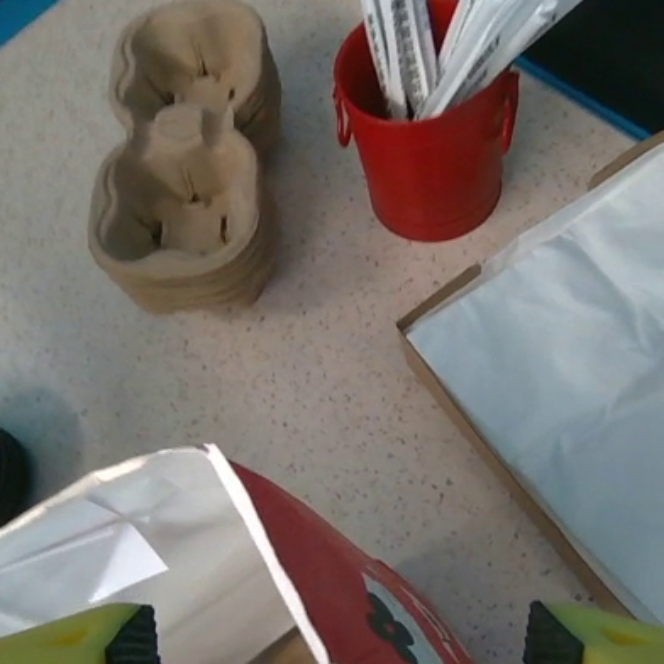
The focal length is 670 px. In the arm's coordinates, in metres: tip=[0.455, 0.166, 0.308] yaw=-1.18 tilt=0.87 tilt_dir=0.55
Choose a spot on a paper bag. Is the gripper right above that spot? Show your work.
Paper bag: pixel (180, 532)
Going straight down, the gripper lands at: (394, 641)
Error right in the picture ≈ -0.061 m
Error up in the picture ≈ 0.031 m
Picture right, in the arm's axes = (cos(yaw), sin(yaw)) = (cos(-1.18), sin(-1.18)) = (0.381, -0.925)
Picture up, in the arm's axes = (-sin(yaw), cos(yaw)) = (0.925, 0.381)
Move = error right × picture right + error up × picture up = -0.061 × (0.381, -0.925) + 0.031 × (0.925, 0.381) = (0.005, 0.068) m
Target = tip + move = (0.455, 0.166) + (0.005, 0.068) = (0.460, 0.234) m
Length of the move = √(0.005² + 0.068²) = 0.068 m
Lined up (within 0.02 m)? 0.068 ≥ 0.02, so no
